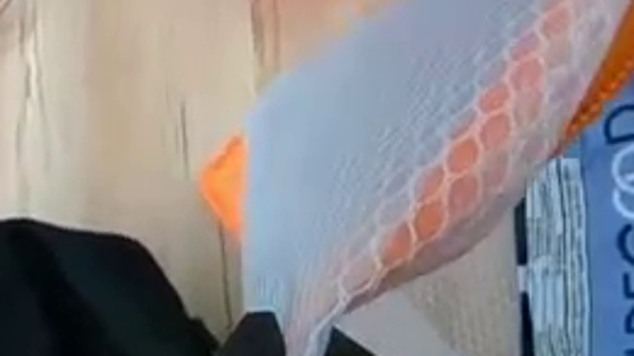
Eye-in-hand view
Question: what depth is the point at column 369, row 206 at
Answer: ~10.0 cm

Question: Identify the one closer to the camera: the point at column 45, row 247 or the point at column 67, row 30.
Answer: the point at column 45, row 247

Question: is the point at column 167, row 76 further away than 25 cm from cam
Reply YES or NO.
Answer: YES

Question: How far back from the lens is the point at column 132, row 1?
Answer: ~36.0 cm

